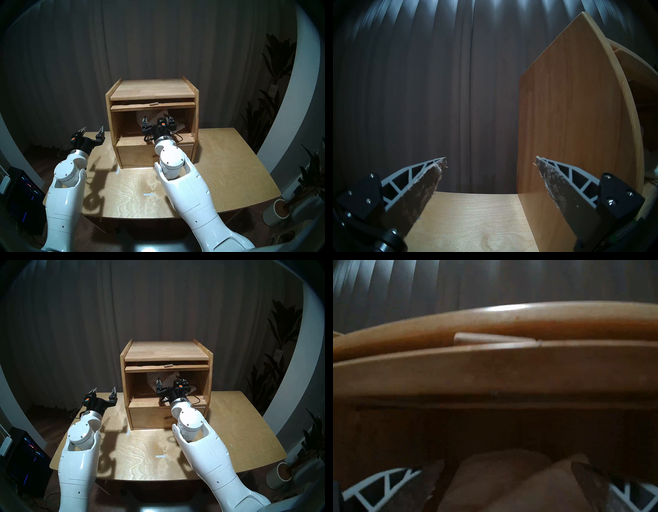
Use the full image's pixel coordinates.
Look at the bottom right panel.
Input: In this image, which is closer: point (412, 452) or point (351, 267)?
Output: point (412, 452)
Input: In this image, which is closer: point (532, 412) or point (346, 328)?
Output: point (532, 412)
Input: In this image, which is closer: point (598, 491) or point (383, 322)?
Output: point (598, 491)
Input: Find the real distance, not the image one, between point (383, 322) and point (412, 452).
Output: 49 in
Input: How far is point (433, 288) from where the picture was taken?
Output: 45 in
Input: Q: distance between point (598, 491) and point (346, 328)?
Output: 75 in
